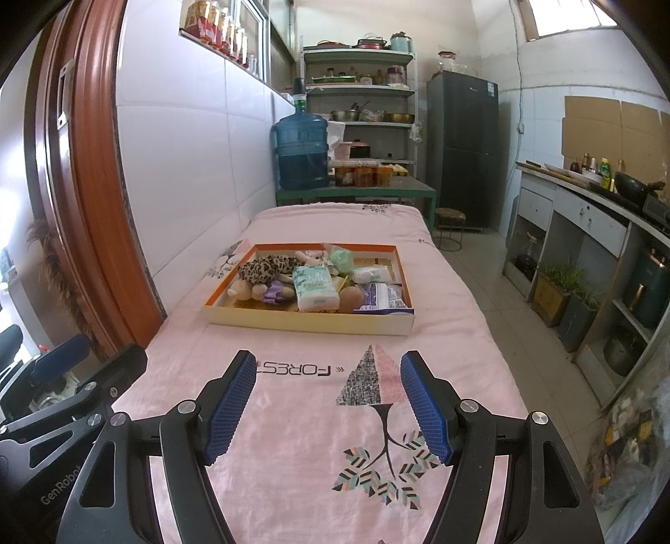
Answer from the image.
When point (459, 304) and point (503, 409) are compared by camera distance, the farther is point (459, 304).
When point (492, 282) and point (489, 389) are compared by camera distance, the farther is point (492, 282).
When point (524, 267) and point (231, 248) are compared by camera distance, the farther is point (524, 267).
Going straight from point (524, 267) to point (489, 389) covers 58.6 inches.
